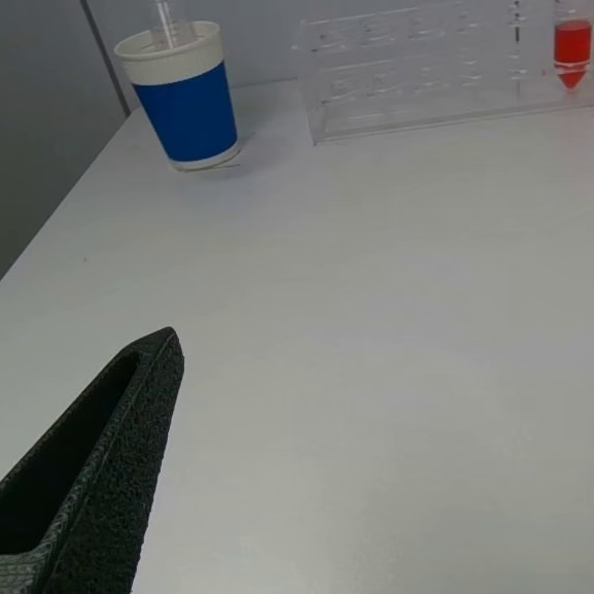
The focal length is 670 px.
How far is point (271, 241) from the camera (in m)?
0.431
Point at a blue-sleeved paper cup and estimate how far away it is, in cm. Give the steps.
Location: (178, 75)
Opposite edges: (169, 50), (192, 169)
Size in pixels = sqrt((192 - 169)**2 + (169 - 50)**2) = 121 px
Real size ~ 8.9 cm
Distance from the camera = focal length * real size / size in pixels = 670 * 8.9 / 121 = 49.3 cm
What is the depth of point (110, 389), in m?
0.101
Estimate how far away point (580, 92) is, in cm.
52.4
